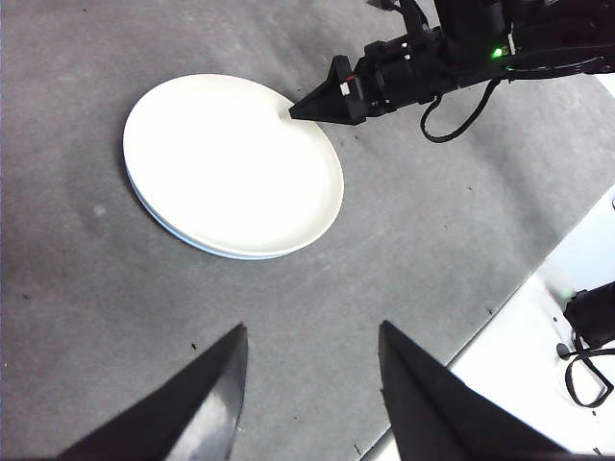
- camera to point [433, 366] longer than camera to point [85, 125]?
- no
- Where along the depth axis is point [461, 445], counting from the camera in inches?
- 2.7 inches
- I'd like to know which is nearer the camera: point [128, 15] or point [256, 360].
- point [256, 360]
